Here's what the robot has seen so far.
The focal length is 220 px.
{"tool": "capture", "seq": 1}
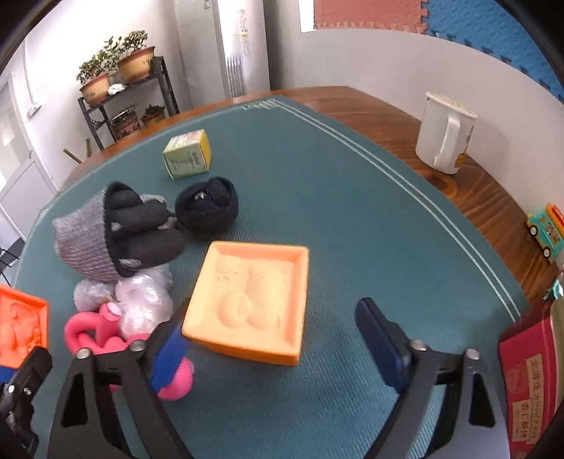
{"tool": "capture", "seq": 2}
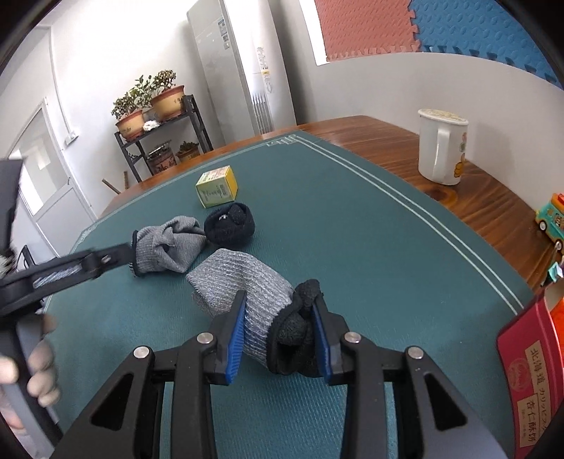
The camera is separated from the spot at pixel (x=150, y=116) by 1209mm.
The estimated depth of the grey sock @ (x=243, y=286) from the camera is 124mm.
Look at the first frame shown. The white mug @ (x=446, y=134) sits 194mm from the camera.
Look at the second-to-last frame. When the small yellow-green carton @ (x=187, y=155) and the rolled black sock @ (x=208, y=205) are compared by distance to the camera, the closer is the rolled black sock.
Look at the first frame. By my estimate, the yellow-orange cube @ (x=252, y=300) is 93mm from the camera.
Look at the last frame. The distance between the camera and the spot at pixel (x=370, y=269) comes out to 177mm.
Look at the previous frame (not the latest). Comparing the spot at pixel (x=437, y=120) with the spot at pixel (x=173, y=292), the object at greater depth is the spot at pixel (x=437, y=120).
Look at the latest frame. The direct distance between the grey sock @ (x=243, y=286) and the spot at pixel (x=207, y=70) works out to 1551mm.
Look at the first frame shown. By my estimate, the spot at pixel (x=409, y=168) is 223mm from the camera.
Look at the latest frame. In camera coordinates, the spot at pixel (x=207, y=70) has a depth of 1065mm.
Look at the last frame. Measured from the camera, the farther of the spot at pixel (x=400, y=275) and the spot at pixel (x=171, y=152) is the spot at pixel (x=171, y=152).
